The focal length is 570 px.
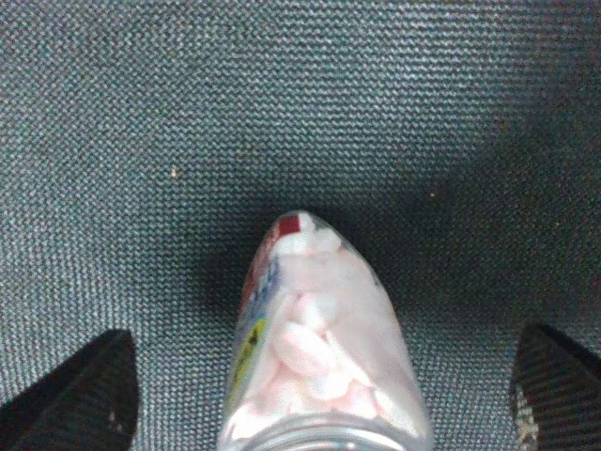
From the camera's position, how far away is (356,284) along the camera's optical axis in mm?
124

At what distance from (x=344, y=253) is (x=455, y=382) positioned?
0.06m

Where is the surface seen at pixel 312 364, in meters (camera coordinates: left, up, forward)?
(-0.001, -0.023, 0.097)

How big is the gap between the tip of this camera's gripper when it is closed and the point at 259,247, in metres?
0.04

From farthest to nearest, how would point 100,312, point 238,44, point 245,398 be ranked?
point 100,312, point 238,44, point 245,398

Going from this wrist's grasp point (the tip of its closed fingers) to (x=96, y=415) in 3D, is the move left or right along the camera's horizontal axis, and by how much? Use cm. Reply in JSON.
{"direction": "left", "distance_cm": 3.6}

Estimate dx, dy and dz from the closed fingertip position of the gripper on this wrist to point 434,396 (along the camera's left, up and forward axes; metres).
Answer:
(-0.035, -0.019, 0.046)

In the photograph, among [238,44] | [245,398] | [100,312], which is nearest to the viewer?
[245,398]

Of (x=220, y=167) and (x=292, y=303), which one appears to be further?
(x=220, y=167)

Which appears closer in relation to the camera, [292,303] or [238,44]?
[292,303]

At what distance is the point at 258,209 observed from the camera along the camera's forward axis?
146 mm

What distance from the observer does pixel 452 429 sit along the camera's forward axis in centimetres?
17.4

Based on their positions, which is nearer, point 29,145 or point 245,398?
point 245,398

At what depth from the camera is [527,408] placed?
9.8 centimetres

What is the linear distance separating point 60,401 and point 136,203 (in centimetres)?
6.5

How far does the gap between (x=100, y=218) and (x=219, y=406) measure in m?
0.07

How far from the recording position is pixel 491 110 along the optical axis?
0.453 ft

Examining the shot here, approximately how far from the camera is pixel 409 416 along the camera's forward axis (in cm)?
9.3

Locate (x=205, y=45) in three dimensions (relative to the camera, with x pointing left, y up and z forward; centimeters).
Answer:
(2.3, 4.2, 13.0)

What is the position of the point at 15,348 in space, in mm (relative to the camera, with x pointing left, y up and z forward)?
(80, -33, 158)

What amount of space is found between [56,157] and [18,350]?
0.190 feet

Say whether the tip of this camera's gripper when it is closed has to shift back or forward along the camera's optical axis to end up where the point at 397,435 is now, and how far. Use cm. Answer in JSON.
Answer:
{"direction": "back", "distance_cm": 3.6}

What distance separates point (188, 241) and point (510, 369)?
0.08 m

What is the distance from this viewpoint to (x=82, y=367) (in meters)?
0.09

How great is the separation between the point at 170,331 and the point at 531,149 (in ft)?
0.35

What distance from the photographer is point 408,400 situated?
3.81 inches

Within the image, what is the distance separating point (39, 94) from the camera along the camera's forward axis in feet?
0.44
